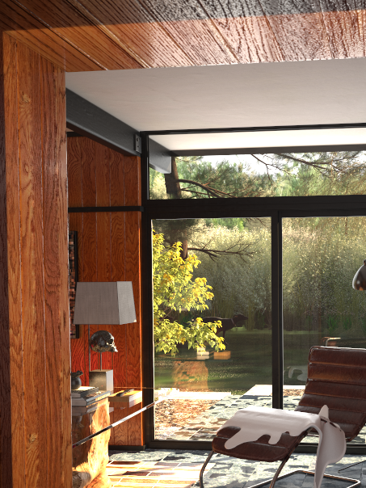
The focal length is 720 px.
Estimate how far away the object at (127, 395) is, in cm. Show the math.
Edges: (108, 400), (141, 392)
Physical span ~ 21.3 cm
Span in pixels = sqrt((141 - 108)**2 + (400 - 392)**2) = 34 px
Depth = focal length * physical span / span in pixels = 720 * 21.3 / 34 = 451.1 cm
